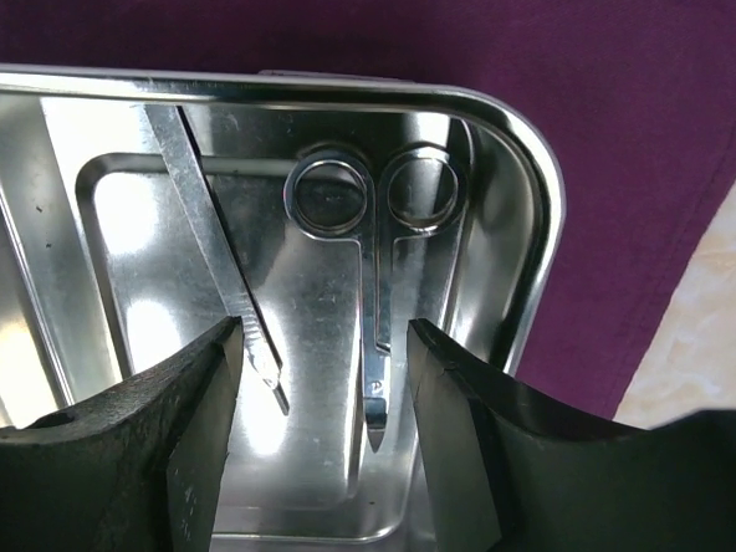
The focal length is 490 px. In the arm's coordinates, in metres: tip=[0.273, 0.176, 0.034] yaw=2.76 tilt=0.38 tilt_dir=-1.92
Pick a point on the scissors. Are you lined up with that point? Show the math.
Scissors: at (378, 225)
Spot straight below the gripper: (327, 292)
Error right in the picture ≈ 0.016 m
Error up in the picture ≈ 0.026 m
Picture right, in the arm's axes = (cos(yaw), sin(yaw)) = (cos(2.76), sin(2.76)) = (-0.928, 0.372)
Picture up, in the arm's axes = (-sin(yaw), cos(yaw)) = (-0.372, -0.928)
Move = error right × picture right + error up × picture up = 0.016 × (-0.928, 0.372) + 0.026 × (-0.372, -0.928) = (-0.025, -0.018) m
New position = tip + move = (0.273, 0.176) + (-0.025, -0.018) = (0.248, 0.158) m
Length of the move = √((-0.025)² + (-0.018)²) = 0.031 m
Lined up (within 0.02 m)? 0.031 ≥ 0.02, so no
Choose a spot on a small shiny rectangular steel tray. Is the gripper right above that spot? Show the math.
Small shiny rectangular steel tray: at (77, 281)
Spot straight below the gripper: (327, 292)
Error right in the picture ≈ -0.084 m
Error up in the picture ≈ 0.003 m
Picture right, in the arm's axes = (cos(yaw), sin(yaw)) = (cos(2.76), sin(2.76)) = (-0.928, 0.372)
Picture up, in the arm's axes = (-sin(yaw), cos(yaw)) = (-0.372, -0.928)
Move = error right × picture right + error up × picture up = -0.084 × (-0.928, 0.372) + 0.003 × (-0.372, -0.928) = (0.077, -0.034) m
New position = tip + move = (0.273, 0.176) + (0.077, -0.034) = (0.350, 0.142) m
Length of the move = √(0.077² + (-0.034)²) = 0.084 m
Lined up (within 0.02 m)? 0.084 ≥ 0.02, so no
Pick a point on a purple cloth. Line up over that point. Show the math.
Purple cloth: at (613, 49)
Spot straight below the gripper: (327, 292)
Error right in the picture ≈ 0.074 m
Error up in the picture ≈ 0.077 m
Picture right, in the arm's axes = (cos(yaw), sin(yaw)) = (cos(2.76), sin(2.76)) = (-0.928, 0.372)
Picture up, in the arm's axes = (-sin(yaw), cos(yaw)) = (-0.372, -0.928)
Move = error right × picture right + error up × picture up = 0.074 × (-0.928, 0.372) + 0.077 × (-0.372, -0.928) = (-0.097, -0.044) m
New position = tip + move = (0.273, 0.176) + (-0.097, -0.044) = (0.176, 0.132) m
Length of the move = √((-0.097)² + (-0.044)²) = 0.107 m
Lined up before moving (within 0.02 m)? 0.107 ≥ 0.02, so no
